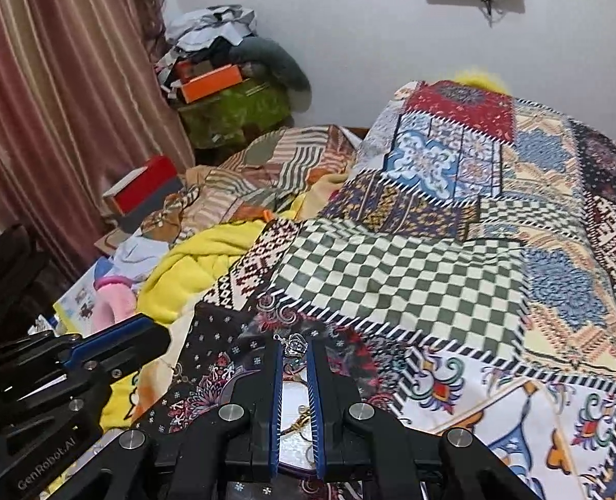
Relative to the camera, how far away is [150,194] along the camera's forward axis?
1.046 metres

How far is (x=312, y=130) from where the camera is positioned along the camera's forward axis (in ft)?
3.343

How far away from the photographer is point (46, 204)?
1167mm

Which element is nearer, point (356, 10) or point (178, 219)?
point (178, 219)

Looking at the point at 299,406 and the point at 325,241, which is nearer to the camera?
the point at 299,406

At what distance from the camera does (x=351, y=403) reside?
81 mm

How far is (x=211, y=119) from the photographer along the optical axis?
1.458 m

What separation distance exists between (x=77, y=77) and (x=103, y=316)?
1421 mm

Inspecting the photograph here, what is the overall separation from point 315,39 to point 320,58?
11.1cm

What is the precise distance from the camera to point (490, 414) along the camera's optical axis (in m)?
0.179

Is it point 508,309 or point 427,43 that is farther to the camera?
point 427,43

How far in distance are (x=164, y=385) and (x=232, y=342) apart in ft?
0.360

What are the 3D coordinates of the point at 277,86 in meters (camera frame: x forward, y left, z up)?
(1.533, 0.152, 0.873)

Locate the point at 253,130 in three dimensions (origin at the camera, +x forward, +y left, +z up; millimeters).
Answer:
(1187, 209, 474)

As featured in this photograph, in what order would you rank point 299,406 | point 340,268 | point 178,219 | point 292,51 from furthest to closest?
point 292,51
point 178,219
point 340,268
point 299,406

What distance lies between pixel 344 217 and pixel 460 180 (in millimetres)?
227

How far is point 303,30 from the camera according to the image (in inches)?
51.74

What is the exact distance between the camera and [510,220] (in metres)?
0.373

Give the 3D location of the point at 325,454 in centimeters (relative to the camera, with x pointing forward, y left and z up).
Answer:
(6.5, -0.5, -4.8)

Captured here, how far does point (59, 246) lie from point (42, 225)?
0.513 ft

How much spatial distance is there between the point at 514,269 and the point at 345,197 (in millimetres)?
297

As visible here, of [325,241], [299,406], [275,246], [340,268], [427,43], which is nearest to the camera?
[299,406]

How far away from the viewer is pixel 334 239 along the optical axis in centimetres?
34.9
